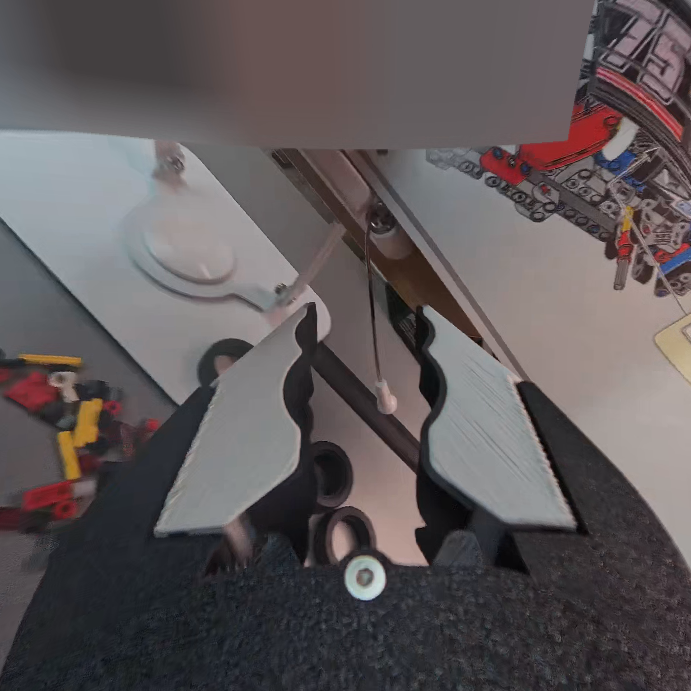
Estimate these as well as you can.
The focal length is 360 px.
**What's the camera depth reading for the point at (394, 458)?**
Looks like 12.3 in.

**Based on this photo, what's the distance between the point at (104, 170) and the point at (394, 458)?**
~12.3 in

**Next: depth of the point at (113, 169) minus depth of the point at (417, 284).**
The point at (113, 169) is farther by 5.1 in.

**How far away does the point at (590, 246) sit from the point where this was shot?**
Depth: 4.8 in.

